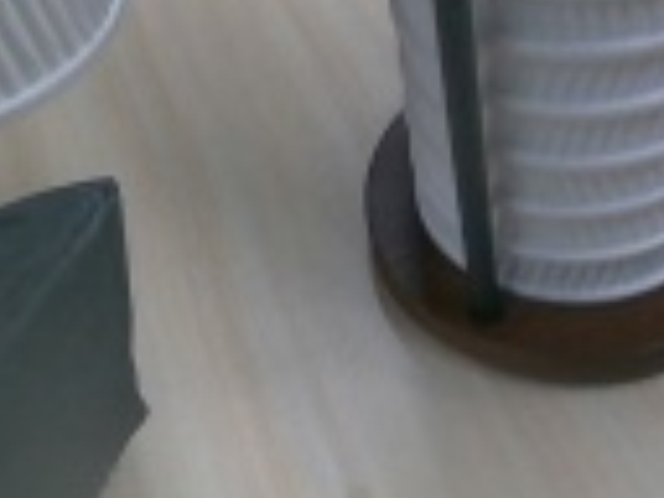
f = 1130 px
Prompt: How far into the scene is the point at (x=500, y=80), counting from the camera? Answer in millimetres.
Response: 211 millimetres, roughly.

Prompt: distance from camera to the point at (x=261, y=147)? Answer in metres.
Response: Depth: 0.325 metres.

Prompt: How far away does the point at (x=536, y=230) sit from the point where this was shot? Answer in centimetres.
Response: The point at (x=536, y=230) sits about 24.0 centimetres away.

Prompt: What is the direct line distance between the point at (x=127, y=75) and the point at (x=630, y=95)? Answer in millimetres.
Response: About 189 millimetres apart.

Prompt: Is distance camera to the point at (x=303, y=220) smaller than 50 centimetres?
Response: yes

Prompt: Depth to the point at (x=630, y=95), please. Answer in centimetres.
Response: Close to 20.9 centimetres.

